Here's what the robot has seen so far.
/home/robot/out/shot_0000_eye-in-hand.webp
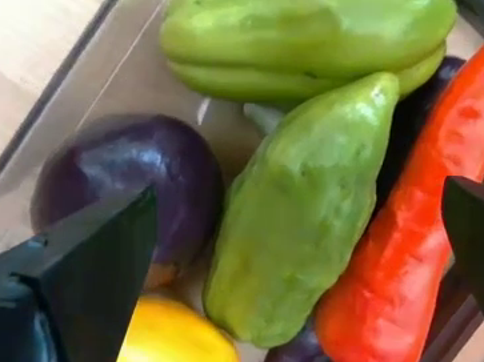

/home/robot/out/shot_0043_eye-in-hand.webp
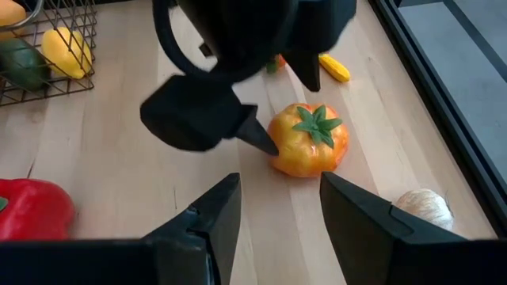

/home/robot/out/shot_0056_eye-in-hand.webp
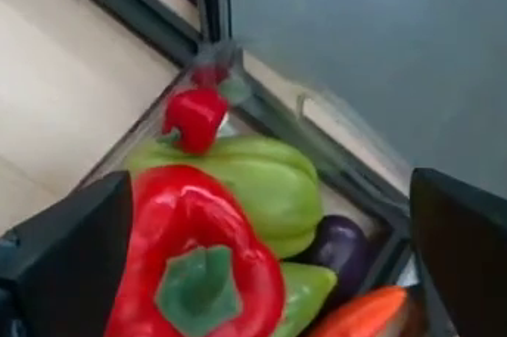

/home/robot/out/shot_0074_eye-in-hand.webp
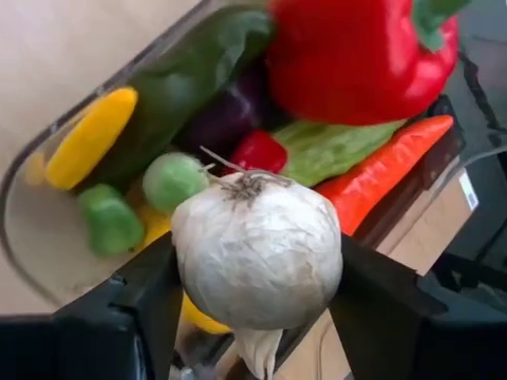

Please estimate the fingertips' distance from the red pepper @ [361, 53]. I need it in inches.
about 3.2 inches
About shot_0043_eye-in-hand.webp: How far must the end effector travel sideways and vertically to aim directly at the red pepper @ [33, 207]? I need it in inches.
left 7.3 inches and down 2.6 inches
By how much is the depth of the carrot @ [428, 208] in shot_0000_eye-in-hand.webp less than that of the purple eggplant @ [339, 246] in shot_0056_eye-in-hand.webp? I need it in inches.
5.0 inches
